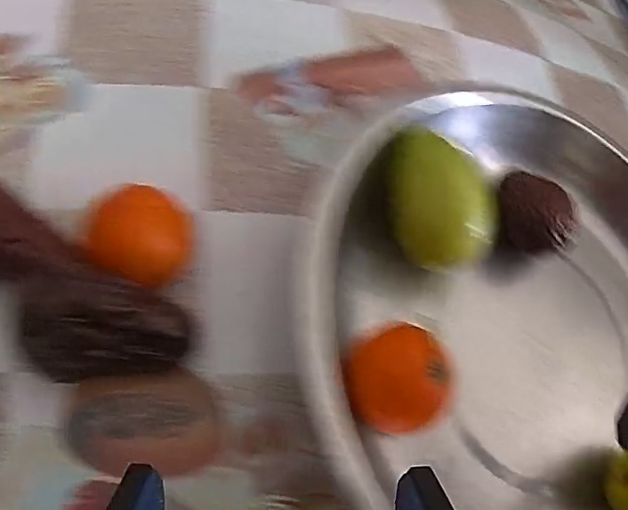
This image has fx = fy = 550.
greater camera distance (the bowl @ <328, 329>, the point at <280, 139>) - The point at <280, 139>
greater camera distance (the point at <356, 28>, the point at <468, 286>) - The point at <356, 28>
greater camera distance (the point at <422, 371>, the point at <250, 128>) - The point at <250, 128>
